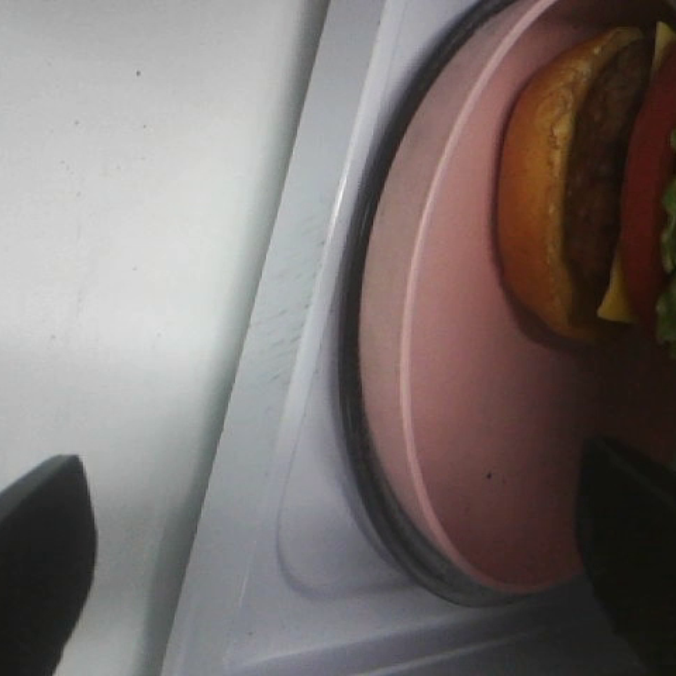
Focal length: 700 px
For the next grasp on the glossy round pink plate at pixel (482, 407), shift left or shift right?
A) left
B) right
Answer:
B)
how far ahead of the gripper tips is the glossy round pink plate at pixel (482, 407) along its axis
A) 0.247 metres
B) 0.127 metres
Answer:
B)
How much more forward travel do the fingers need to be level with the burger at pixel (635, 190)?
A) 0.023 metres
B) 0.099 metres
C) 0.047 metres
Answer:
B)
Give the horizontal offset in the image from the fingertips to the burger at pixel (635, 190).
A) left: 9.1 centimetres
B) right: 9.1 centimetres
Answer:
B)
